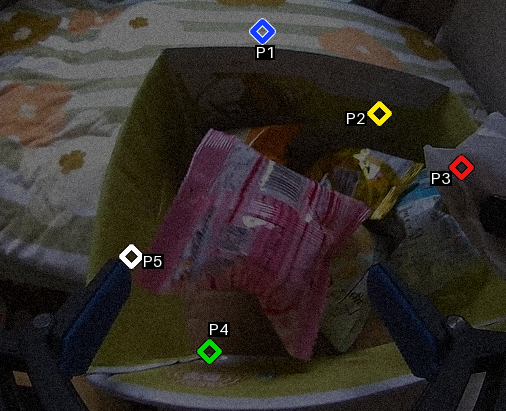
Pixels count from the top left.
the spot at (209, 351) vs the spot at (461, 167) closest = The spot at (461, 167)
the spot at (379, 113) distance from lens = 27 centimetres
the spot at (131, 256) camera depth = 16 centimetres
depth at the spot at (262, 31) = 74 centimetres
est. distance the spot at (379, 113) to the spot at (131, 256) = 27 centimetres
